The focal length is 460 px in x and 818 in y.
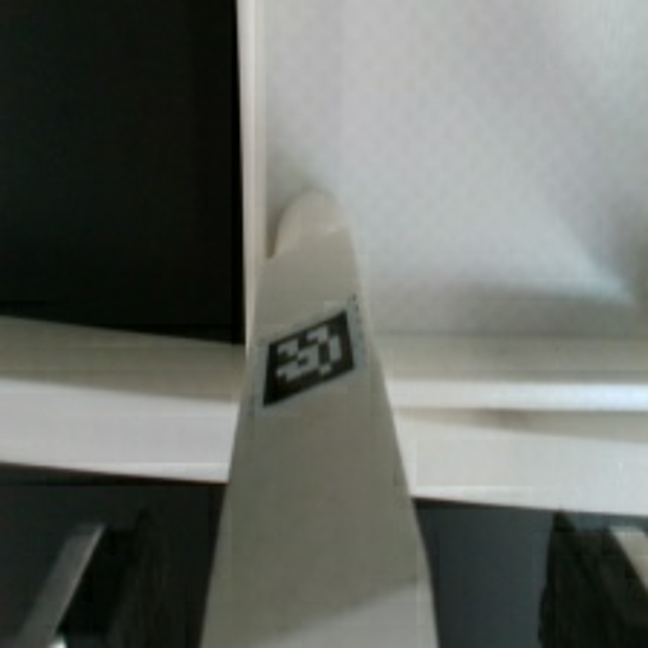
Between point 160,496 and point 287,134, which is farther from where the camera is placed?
point 160,496

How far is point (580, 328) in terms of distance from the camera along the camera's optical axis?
0.682 ft

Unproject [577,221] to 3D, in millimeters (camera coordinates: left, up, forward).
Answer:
(-106, 24, 197)

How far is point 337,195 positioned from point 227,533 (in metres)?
0.122

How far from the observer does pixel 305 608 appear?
0.070 m

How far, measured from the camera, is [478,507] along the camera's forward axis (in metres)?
0.229

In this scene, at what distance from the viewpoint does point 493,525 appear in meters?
0.232

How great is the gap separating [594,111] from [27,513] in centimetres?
27.1

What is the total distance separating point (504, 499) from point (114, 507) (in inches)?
6.97

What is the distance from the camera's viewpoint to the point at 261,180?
6.79 inches

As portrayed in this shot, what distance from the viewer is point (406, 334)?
0.204 m

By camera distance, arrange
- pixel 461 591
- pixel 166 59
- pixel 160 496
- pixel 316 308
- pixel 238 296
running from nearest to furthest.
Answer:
pixel 316 308, pixel 166 59, pixel 238 296, pixel 160 496, pixel 461 591

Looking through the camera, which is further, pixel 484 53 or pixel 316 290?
pixel 484 53

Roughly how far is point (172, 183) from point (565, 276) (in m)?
0.170

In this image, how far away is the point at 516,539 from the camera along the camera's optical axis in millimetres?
234

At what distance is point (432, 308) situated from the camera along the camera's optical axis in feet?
0.664

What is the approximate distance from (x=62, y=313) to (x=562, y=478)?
0.701ft

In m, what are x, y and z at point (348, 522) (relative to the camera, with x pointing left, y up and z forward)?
(-0.003, -0.020, 0.079)

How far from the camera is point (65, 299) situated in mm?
194

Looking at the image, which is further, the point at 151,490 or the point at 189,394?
the point at 151,490

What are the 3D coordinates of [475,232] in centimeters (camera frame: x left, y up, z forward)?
(-6.3, 2.1, 19.6)

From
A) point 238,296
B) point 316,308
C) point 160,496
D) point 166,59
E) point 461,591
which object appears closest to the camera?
point 316,308

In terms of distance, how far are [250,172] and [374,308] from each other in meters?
0.069
